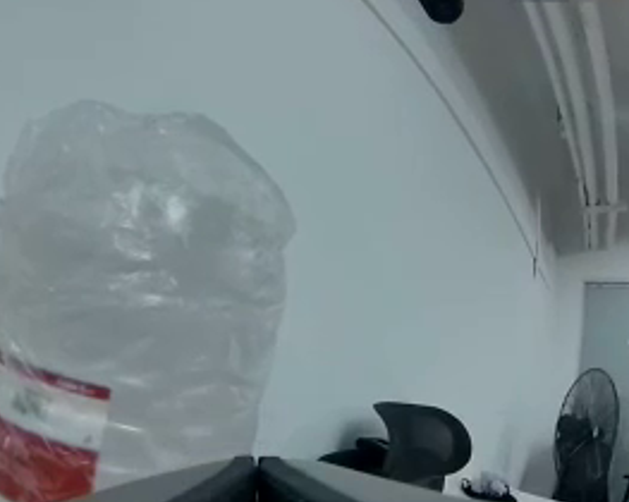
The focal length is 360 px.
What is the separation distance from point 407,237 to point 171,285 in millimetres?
843

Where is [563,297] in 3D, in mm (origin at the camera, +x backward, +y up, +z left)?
(-3371, -422, -2523)

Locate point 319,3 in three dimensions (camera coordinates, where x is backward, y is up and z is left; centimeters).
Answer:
(-75.7, 56.8, -2.7)

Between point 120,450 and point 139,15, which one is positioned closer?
point 120,450

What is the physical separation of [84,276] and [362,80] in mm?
843

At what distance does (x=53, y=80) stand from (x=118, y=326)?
37.0 cm

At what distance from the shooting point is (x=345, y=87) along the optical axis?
80.3cm

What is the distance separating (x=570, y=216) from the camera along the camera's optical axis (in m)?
3.494

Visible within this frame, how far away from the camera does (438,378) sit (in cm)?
114.1

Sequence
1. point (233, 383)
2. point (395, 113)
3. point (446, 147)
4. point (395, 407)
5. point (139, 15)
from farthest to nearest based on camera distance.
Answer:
1. point (446, 147)
2. point (395, 113)
3. point (395, 407)
4. point (139, 15)
5. point (233, 383)

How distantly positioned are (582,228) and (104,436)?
4406mm

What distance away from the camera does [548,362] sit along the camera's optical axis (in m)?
3.196

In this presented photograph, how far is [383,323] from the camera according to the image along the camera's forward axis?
2.872 ft

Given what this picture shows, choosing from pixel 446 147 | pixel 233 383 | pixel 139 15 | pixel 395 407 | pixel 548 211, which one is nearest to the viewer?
pixel 233 383

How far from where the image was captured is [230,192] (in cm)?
24.4

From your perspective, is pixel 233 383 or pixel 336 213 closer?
pixel 233 383

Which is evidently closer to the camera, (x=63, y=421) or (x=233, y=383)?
(x=63, y=421)

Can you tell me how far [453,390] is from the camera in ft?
4.107

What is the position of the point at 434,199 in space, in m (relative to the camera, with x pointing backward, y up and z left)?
(-1.125, 0.162, -0.373)

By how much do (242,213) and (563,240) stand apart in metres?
4.260

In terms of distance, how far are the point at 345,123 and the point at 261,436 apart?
26.07 inches

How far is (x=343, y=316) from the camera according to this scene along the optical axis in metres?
0.751

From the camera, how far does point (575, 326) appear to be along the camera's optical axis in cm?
321.3
